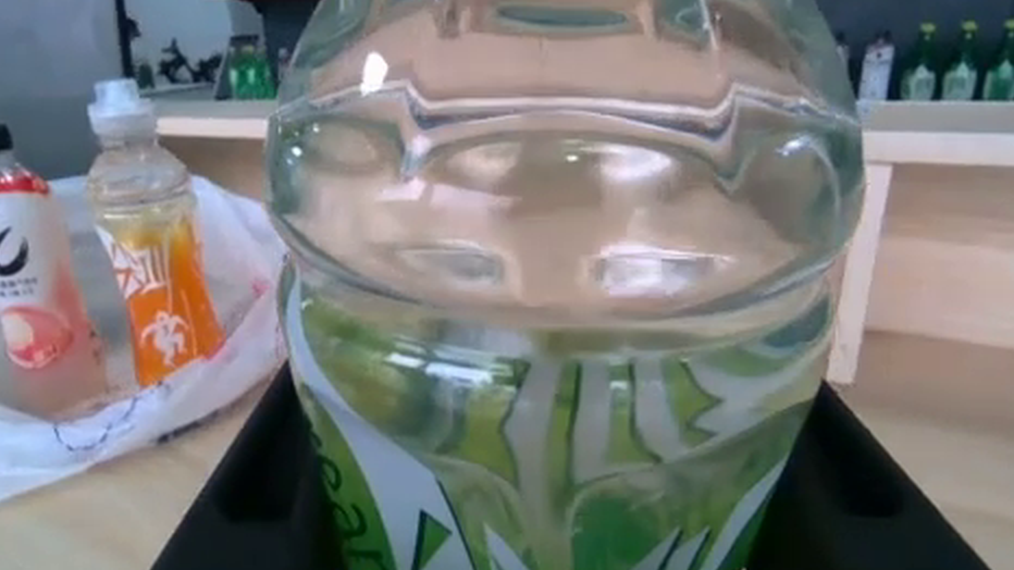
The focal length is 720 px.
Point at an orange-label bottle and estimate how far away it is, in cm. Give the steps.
Location: (155, 249)
Endpoints: (146, 224), (182, 365)
Size in the image = √((182 - 146)² + (365 - 224)²) = 146 px
True size ≈ 10.2 cm
Depth = focal length × true size / size in the image = 720 × 10.2 / 146 = 50.3 cm
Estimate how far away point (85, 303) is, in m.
0.568
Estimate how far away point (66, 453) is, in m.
0.460
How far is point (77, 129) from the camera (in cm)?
78.7
